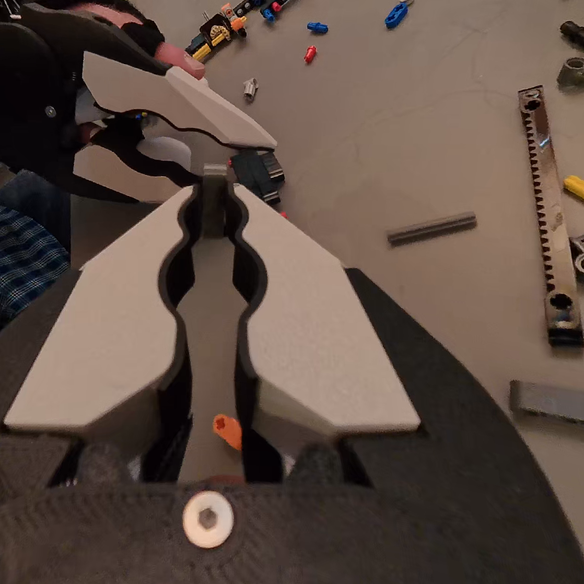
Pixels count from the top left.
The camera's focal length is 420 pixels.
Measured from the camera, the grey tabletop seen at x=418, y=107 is 206 millimeters away.
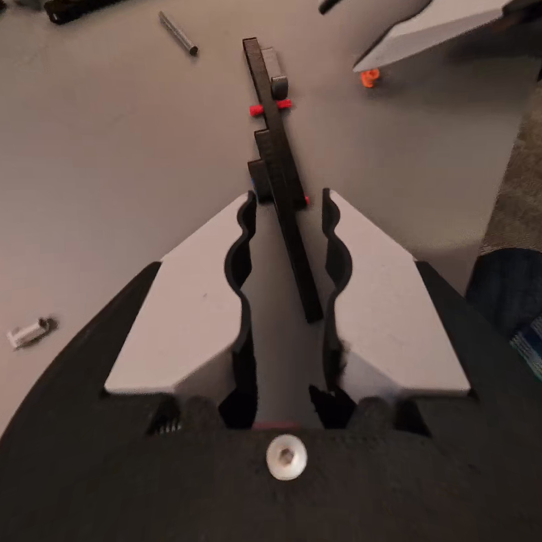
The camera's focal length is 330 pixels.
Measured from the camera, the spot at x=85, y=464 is 58 millimeters away.
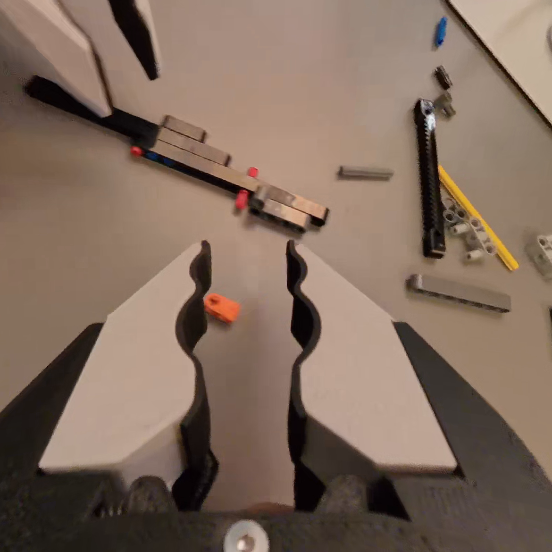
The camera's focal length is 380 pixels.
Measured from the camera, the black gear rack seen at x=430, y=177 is 217 millimeters away.
